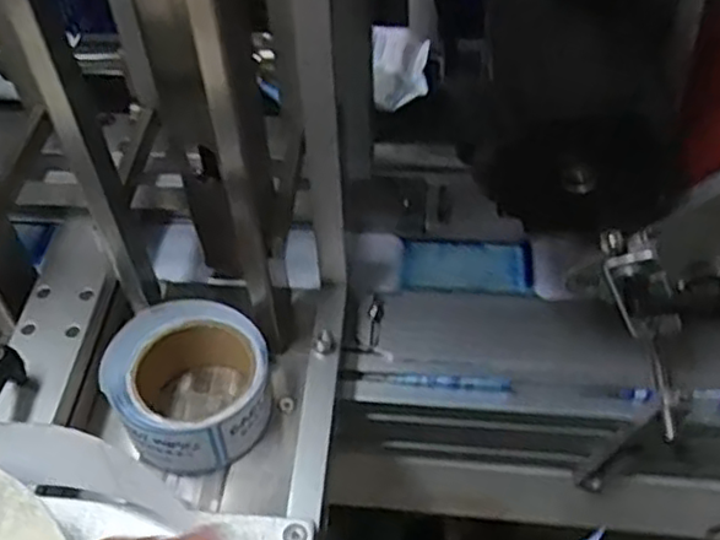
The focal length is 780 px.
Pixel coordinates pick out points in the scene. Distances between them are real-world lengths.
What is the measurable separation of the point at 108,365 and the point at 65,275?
0.284 feet

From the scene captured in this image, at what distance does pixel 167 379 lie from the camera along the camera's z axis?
1.804ft

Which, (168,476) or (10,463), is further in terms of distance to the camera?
(168,476)

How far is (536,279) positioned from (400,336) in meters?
0.12

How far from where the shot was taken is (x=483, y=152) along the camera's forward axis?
16.62 inches

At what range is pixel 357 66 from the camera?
0.55 m

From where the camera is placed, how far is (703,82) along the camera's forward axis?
43.9 centimetres

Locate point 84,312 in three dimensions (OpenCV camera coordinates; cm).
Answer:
(-19.3, 3.0, 53.8)

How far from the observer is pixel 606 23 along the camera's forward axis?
1.388 feet

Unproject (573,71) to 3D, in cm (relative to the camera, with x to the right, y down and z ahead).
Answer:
(10.9, -10.2, 40.9)

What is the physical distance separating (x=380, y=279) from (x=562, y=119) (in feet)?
0.77

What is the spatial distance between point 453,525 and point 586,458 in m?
0.58

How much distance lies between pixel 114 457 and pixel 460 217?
34.6 centimetres

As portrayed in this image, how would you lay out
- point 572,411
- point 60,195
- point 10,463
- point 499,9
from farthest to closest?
point 60,195
point 572,411
point 499,9
point 10,463

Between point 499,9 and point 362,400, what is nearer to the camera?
point 499,9

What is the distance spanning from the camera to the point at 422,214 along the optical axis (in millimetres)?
652

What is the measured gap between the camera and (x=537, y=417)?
54.2cm

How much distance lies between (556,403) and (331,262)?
0.18 m

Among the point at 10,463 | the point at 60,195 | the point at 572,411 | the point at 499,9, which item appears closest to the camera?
the point at 10,463

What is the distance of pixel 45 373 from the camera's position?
1.644ft

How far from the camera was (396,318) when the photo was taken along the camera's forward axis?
1.921 feet

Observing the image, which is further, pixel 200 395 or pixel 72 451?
pixel 200 395

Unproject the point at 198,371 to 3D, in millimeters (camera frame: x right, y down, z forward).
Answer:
(-116, 73, 555)
